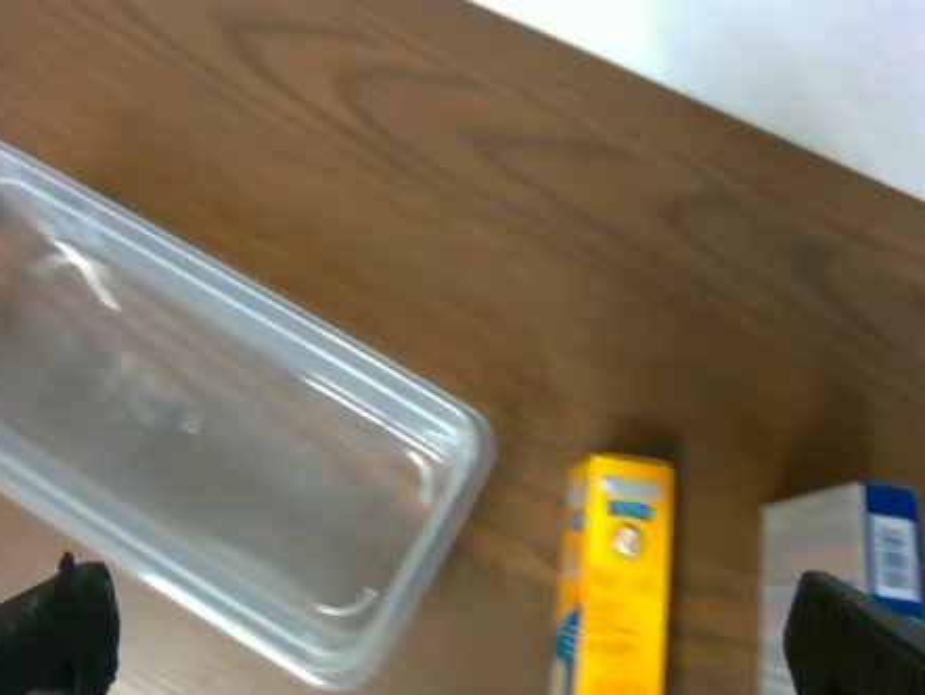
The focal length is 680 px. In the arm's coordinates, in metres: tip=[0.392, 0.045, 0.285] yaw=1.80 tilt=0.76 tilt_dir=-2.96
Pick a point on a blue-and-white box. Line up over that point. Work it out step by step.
Blue-and-white box: at (844, 530)
Spot straight below the gripper: (428, 612)
Gap right in the picture ≈ 0.187 m
Gap up in the picture ≈ 0.036 m
Picture right, in the arm's axes = (cos(yaw), sin(yaw)) = (cos(1.80), sin(1.80)) = (-0.227, 0.974)
Picture up, in the arm's axes = (-sin(yaw), cos(yaw)) = (-0.974, -0.227)
Move = gap right × picture right + gap up × picture up = 0.187 × (-0.227, 0.974) + 0.036 × (-0.974, -0.227) = (-0.078, 0.174) m
Goal = tip + move = (0.392, 0.045) + (-0.078, 0.174) = (0.314, 0.219) m
Length of the move = √((-0.078)² + 0.174²) = 0.191 m
Already lined up (within 0.02 m)? 0.191 ≥ 0.02, so no
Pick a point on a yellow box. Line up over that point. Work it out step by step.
Yellow box: at (607, 679)
Spot straight below the gripper: (428, 612)
Gap right in the picture ≈ 0.083 m
Gap up in the picture ≈ -0.029 m
Picture right, in the arm's axes = (cos(yaw), sin(yaw)) = (cos(1.80), sin(1.80)) = (-0.227, 0.974)
Picture up, in the arm's axes = (-sin(yaw), cos(yaw)) = (-0.974, -0.227)
Move = gap right × picture right + gap up × picture up = 0.083 × (-0.227, 0.974) + (-0.029) × (-0.974, -0.227) = (0.009, 0.087) m
Goal = tip + move = (0.392, 0.045) + (0.009, 0.087) = (0.401, 0.132) m
Length of the move = √(0.009² + 0.087²) = 0.087 m
Already lined up (within 0.02 m)? 0.087 ≥ 0.02, so no
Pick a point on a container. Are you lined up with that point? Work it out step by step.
Container: at (178, 417)
Spot straight below the gripper: (428, 612)
Gap right in the picture ≈ -0.148 m
Gap up in the picture ≈ 0.106 m
Picture right, in the arm's axes = (cos(yaw), sin(yaw)) = (cos(1.80), sin(1.80)) = (-0.227, 0.974)
Picture up, in the arm's axes = (-sin(yaw), cos(yaw)) = (-0.974, -0.227)
Move = gap right × picture right + gap up × picture up = -0.148 × (-0.227, 0.974) + 0.106 × (-0.974, -0.227) = (-0.070, -0.168) m
Goal = tip + move = (0.392, 0.045) + (-0.070, -0.168) = (0.322, -0.123) m
Length of the move = √((-0.070)² + (-0.168)²) = 0.182 m
Lined up (within 0.02 m)? 0.182 ≥ 0.02, so no
